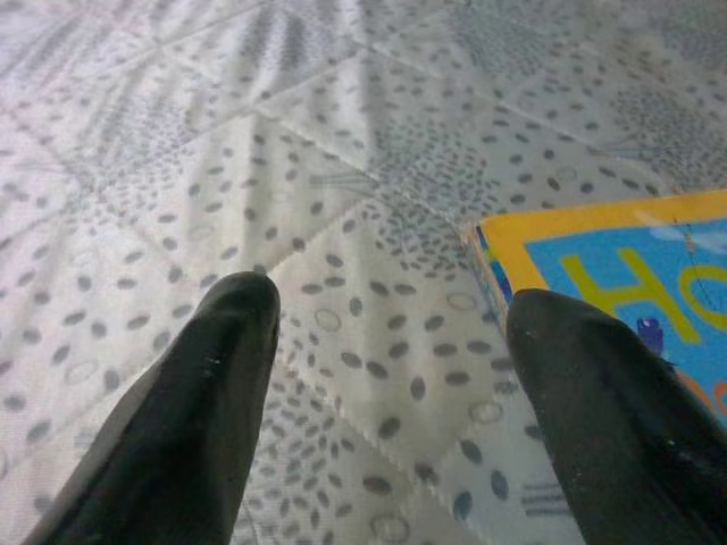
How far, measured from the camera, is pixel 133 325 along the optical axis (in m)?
0.188

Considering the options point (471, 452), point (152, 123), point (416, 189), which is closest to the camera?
point (471, 452)

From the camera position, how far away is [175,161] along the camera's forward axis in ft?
0.810

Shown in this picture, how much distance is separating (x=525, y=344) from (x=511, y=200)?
0.147 meters

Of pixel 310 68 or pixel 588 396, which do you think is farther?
pixel 310 68

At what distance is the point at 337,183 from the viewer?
235 millimetres

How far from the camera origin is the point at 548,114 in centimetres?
27.0

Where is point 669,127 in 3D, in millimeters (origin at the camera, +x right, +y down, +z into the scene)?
(178, -83, 264)

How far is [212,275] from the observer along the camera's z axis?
20.2 cm

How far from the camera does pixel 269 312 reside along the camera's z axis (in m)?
0.094

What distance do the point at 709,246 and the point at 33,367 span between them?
0.286 m

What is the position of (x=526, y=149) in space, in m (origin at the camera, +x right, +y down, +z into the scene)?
(0.089, -0.066, 0.251)

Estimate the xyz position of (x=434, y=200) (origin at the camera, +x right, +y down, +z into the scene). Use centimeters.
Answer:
(3.5, -3.5, 22.7)

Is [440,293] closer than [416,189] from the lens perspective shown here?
Yes

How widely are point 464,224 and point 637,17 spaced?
267 millimetres

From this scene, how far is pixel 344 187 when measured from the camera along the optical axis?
0.233 m

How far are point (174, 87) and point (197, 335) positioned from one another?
26.7 centimetres

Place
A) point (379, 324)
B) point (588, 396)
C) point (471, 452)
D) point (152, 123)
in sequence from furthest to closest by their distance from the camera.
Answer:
1. point (152, 123)
2. point (379, 324)
3. point (471, 452)
4. point (588, 396)

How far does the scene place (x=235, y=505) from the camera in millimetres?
78

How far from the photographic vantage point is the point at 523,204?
0.225 metres

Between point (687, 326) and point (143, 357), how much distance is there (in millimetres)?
211

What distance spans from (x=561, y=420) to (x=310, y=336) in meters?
0.117

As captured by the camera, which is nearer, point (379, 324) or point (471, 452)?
point (471, 452)
